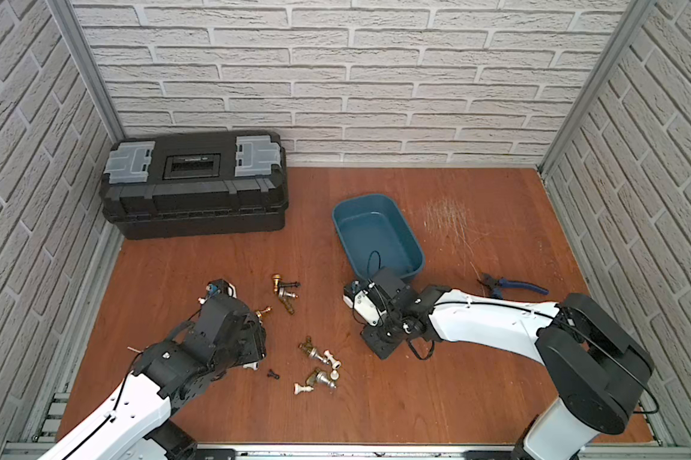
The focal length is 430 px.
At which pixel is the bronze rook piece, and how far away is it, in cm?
(310, 380), 84.8 cm
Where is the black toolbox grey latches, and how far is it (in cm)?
(213, 181), 95.5 cm
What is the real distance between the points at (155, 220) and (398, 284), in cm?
56.5
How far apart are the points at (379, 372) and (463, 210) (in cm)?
48.6
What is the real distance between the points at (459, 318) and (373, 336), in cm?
24.6
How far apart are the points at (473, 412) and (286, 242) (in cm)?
54.1
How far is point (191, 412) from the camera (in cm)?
82.2
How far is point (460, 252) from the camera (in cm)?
105.2
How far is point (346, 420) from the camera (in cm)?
81.4
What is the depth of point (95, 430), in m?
0.48
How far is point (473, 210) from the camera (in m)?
1.13
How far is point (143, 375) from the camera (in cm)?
54.5
